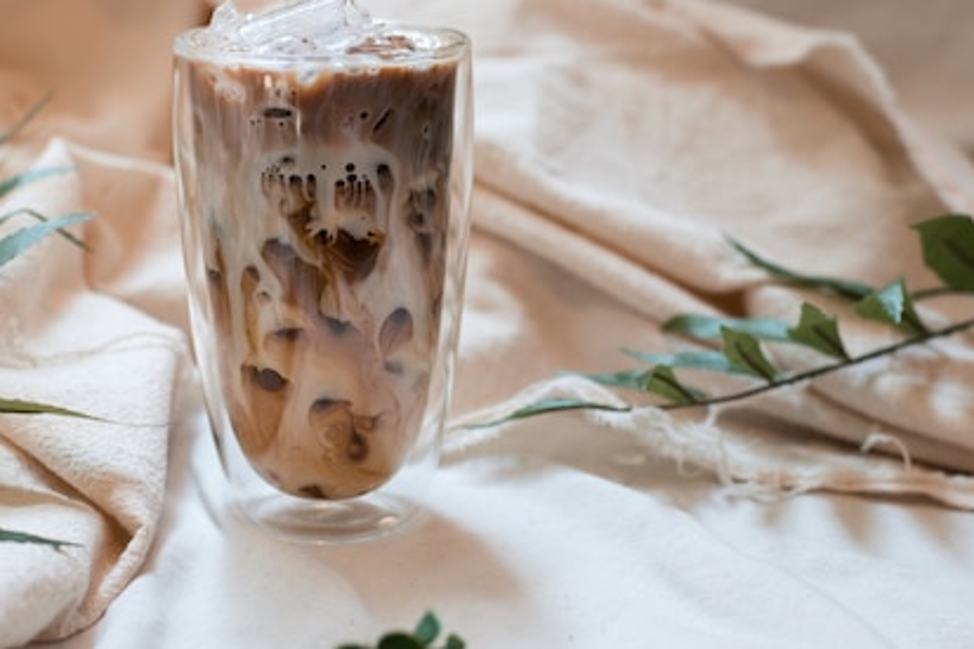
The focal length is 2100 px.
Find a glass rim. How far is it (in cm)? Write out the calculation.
Position in the image: (321, 60)
Edge pixels: (175, 53), (470, 48)
Apparent size = √((470 − 175)² + (53 − 48)²) = 295 px
True size ≈ 8.3 cm
Depth = focal length × true size / apparent size = 2100 × 8.3 / 295 = 59.1 cm
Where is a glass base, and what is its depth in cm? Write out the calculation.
Position in the image: (328, 518)
Edge pixels: (239, 515), (420, 513)
Apparent size = √((420 − 239)² + (515 − 513)²) = 181 px
True size ≈ 5.2 cm
Depth = focal length × true size / apparent size = 2100 × 5.2 / 181 = 60.3 cm
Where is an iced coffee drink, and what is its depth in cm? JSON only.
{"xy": [324, 234], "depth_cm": 57.4}
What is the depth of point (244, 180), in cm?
57.6
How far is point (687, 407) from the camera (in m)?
0.66
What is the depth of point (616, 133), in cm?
75.4
